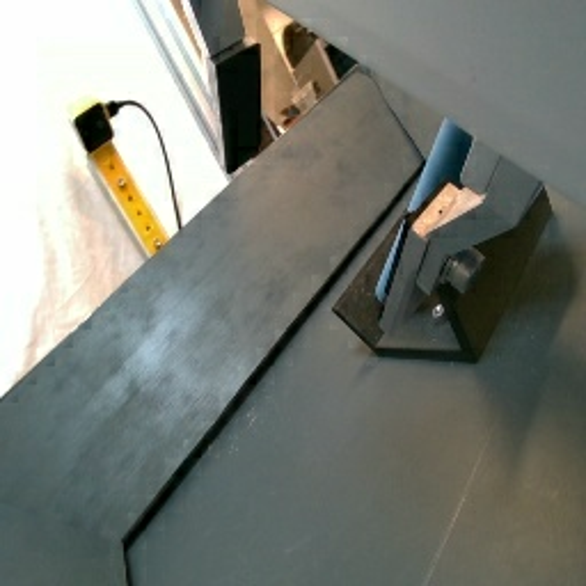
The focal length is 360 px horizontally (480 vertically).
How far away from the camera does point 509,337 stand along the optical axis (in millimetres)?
194

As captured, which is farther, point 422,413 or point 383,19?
point 422,413

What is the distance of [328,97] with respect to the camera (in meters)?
0.607

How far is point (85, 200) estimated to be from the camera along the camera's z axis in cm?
51.7

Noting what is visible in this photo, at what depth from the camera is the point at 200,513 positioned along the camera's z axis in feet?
0.907

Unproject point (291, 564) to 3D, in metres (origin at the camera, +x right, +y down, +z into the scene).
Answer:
(0.003, 0.105, 0.186)

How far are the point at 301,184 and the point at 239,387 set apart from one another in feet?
0.810

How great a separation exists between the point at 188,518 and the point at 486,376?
0.752 feet

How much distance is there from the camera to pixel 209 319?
41.1 centimetres

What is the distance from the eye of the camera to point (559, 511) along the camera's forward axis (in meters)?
0.125

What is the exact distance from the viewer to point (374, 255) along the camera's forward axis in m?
0.299

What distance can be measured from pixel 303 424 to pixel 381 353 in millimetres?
70

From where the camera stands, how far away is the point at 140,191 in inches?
20.37

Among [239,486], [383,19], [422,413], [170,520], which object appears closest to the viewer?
[383,19]

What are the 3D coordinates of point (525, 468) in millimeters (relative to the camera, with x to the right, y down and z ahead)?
(96, 52, 142)

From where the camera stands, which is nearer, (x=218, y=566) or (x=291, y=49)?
(x=218, y=566)

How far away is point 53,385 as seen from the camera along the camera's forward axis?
1.267 ft

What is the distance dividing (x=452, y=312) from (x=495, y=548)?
9.0 cm

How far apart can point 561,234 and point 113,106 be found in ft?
1.720

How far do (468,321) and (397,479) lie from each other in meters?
0.075

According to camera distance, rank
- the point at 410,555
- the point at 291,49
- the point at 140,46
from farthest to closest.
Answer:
1. the point at 291,49
2. the point at 140,46
3. the point at 410,555

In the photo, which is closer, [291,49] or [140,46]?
[140,46]

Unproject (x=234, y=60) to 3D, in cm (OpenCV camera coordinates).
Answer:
(-2.1, -7.3, 14.8)
